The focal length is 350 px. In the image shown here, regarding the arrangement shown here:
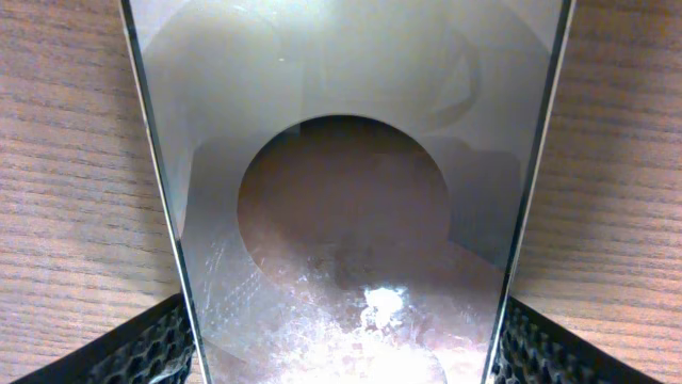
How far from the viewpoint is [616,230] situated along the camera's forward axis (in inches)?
3.35

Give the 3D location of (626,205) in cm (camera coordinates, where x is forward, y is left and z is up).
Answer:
(8.2, -6.8, -0.3)

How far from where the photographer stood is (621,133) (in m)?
0.076

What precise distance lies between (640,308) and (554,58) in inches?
2.95

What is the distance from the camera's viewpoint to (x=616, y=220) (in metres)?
0.084

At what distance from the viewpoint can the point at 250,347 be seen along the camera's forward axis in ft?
0.304

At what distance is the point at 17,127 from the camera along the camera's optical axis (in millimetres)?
76

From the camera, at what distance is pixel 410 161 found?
7.6 cm

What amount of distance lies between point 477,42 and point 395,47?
16 millimetres

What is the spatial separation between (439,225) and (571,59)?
4.4 centimetres

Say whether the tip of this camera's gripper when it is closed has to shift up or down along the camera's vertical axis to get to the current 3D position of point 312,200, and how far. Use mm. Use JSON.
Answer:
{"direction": "up", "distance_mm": 32}

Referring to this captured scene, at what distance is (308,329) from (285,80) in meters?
0.062

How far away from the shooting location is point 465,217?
81 mm

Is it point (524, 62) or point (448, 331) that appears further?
point (448, 331)

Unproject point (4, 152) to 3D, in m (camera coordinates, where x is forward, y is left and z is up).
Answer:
(0.079, 0.078, 0.009)

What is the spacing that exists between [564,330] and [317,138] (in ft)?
0.219

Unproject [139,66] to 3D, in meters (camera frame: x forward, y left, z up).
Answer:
(0.069, 0.041, 0.025)

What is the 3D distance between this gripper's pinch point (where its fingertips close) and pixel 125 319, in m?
0.061

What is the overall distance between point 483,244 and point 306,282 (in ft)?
0.145

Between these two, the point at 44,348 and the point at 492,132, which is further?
the point at 44,348

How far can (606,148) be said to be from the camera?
7.7 cm

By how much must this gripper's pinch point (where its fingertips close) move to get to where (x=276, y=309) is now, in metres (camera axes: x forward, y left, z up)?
(-0.007, 0.016, 0.004)

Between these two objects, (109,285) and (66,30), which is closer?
(66,30)

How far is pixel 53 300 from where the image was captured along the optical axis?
0.312 ft

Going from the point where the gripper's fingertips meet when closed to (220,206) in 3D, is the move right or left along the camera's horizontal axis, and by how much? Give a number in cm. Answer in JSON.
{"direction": "left", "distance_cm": 2.7}
